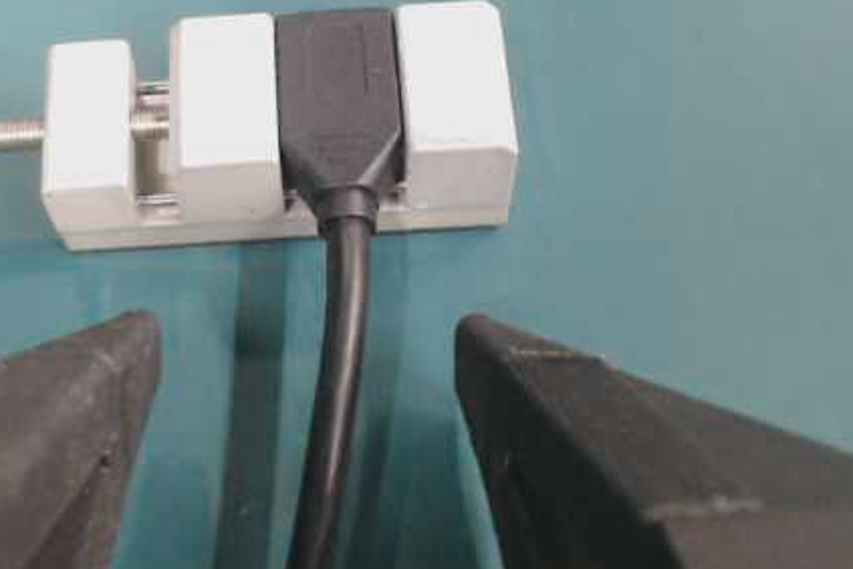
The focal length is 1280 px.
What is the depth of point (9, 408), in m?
0.106
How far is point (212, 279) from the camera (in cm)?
18.3
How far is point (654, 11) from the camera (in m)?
0.201
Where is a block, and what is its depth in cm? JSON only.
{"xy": [454, 120], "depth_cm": 16.8}
